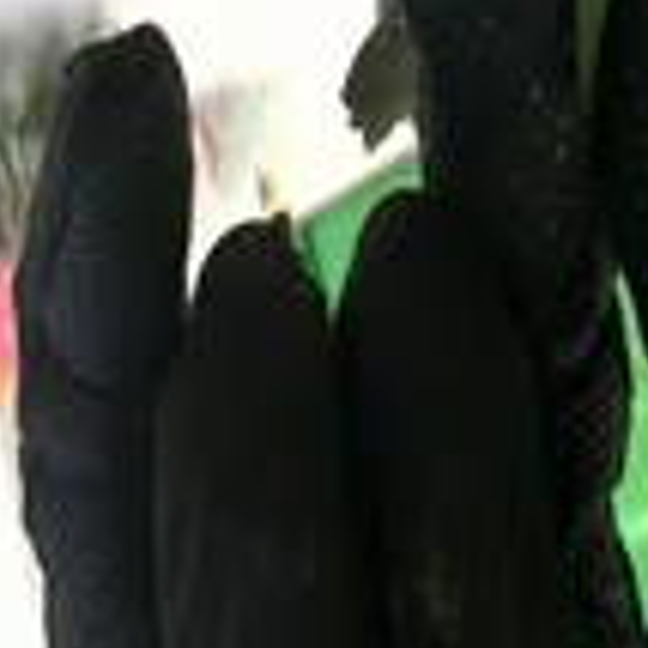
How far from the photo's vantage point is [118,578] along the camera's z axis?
0.293 feet

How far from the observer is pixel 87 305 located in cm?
8.7

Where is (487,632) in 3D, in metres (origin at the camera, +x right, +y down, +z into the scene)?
(0.016, 0.017, 0.066)

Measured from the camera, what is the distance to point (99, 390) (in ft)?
0.295

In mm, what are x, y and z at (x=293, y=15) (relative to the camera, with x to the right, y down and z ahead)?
(-8, -49, 189)

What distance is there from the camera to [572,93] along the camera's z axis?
70 millimetres

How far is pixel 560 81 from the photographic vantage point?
0.069 metres

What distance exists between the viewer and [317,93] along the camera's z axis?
255 mm

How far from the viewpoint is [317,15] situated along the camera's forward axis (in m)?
0.196

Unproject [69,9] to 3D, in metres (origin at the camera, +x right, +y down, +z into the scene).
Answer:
(-0.052, -0.037, 0.143)

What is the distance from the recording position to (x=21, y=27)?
140 mm

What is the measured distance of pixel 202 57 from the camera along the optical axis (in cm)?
18.8
